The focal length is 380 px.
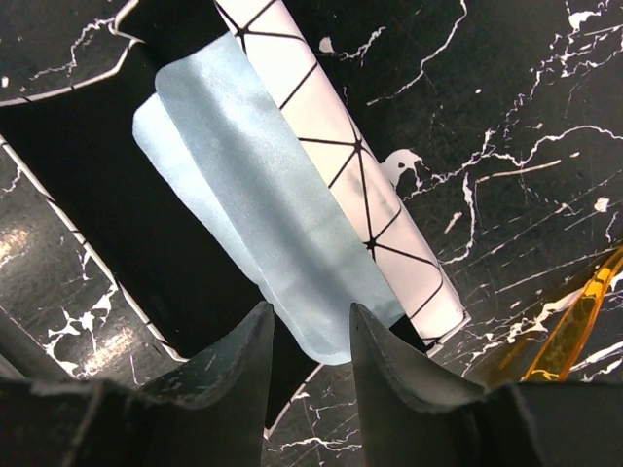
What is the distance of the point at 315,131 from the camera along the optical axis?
0.128 meters

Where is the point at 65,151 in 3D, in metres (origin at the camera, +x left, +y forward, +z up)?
(0.090, 0.135, 0.031)

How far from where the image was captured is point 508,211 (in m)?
0.167

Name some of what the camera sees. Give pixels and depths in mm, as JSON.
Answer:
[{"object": "open black case", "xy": [107, 214], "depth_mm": 140}, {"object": "pale blue cloth", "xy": [263, 204], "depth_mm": 155}, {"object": "white box", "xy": [341, 165], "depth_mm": 132}]

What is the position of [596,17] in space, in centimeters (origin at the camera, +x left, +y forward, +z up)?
(-10.7, 14.4, 8.4)

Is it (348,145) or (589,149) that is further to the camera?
(589,149)

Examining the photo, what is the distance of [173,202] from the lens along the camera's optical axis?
0.523ft

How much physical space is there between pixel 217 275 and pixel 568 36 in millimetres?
171

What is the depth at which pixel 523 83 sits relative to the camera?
151 millimetres

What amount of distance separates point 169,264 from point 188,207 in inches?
0.95

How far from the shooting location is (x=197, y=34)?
0.148 m

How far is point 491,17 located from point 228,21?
100 mm

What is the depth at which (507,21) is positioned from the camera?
14.5 cm

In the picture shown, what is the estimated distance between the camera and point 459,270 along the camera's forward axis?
0.575ft

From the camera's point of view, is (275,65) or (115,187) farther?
(115,187)

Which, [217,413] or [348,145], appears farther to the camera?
[348,145]

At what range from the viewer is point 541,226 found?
0.168 m

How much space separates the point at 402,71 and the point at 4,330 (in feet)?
0.737
